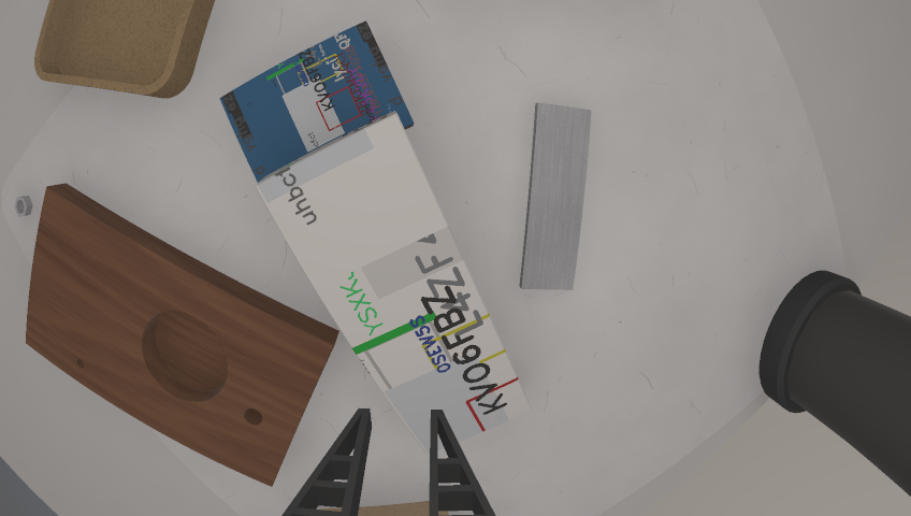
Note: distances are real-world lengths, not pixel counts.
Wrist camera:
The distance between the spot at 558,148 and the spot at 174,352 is 0.192 meters.
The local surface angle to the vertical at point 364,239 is 81 degrees.
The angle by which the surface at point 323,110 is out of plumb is 90 degrees.
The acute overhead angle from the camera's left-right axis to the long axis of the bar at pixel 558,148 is 86 degrees.
